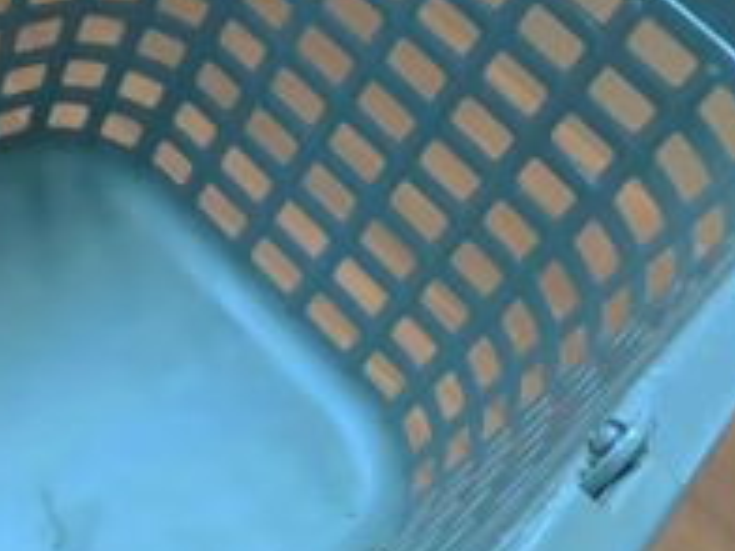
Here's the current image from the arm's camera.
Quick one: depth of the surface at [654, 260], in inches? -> 15.8in
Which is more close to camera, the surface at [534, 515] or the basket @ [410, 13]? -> the surface at [534, 515]
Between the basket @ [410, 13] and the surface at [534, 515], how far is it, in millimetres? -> 294mm
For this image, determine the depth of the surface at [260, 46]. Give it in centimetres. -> 51.4cm
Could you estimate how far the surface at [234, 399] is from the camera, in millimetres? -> 498mm
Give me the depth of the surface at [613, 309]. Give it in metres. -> 0.429m
